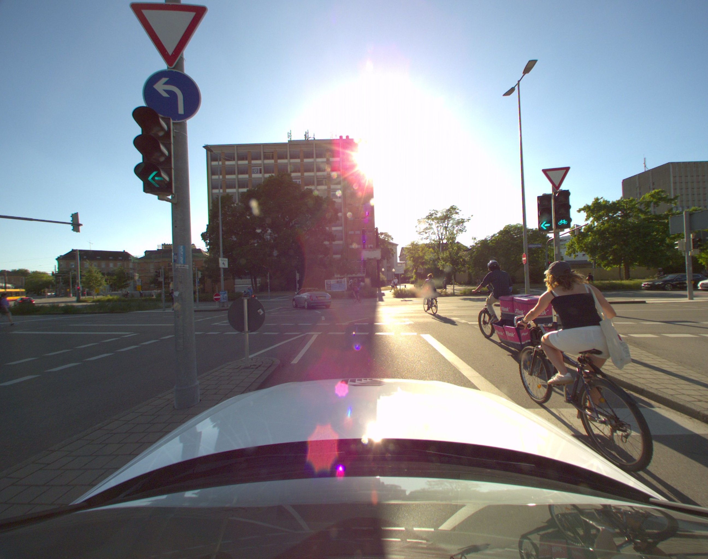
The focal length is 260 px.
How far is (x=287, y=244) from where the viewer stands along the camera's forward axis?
4023 centimetres

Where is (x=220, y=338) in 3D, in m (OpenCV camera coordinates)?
(-4.02, 1.72, 7.70)

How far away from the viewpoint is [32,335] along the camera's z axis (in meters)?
10.2

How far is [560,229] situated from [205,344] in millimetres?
8774

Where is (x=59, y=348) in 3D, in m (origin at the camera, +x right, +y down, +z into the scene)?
(-8.15, 1.91, 7.21)

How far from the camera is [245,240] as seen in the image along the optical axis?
39.0 m

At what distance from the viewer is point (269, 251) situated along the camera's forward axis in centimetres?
3955

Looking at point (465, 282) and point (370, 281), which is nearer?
point (465, 282)

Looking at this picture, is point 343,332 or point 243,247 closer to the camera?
point 343,332

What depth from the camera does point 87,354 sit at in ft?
21.2

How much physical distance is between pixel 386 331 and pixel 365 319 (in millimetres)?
2757

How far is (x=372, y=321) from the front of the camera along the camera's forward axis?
9564 mm

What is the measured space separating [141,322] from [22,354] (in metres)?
6.57

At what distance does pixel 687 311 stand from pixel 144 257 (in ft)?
336

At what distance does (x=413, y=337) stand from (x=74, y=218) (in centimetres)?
2131

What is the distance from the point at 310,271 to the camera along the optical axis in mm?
42464

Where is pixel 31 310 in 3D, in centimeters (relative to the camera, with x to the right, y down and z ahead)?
(-3010, 299, 2437)

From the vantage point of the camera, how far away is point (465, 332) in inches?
278

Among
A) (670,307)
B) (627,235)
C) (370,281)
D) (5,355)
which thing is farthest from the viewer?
(370,281)

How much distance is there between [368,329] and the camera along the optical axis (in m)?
8.08

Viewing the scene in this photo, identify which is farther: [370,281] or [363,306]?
[370,281]

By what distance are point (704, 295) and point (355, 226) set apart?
67477 mm

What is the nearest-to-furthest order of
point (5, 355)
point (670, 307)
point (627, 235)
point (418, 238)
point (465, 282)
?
1. point (5, 355)
2. point (670, 307)
3. point (627, 235)
4. point (465, 282)
5. point (418, 238)
